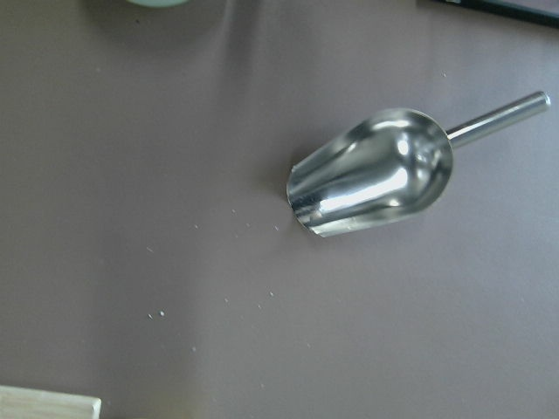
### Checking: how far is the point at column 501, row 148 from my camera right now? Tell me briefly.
40.7 centimeters or so.

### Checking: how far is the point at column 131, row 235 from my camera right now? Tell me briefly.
37.3 centimeters or so.

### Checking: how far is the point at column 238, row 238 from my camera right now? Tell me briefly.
38.2 centimeters or so.

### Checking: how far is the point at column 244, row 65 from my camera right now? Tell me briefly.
38.5 centimeters or so.

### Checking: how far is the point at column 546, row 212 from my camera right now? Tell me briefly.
41.1 centimeters or so.

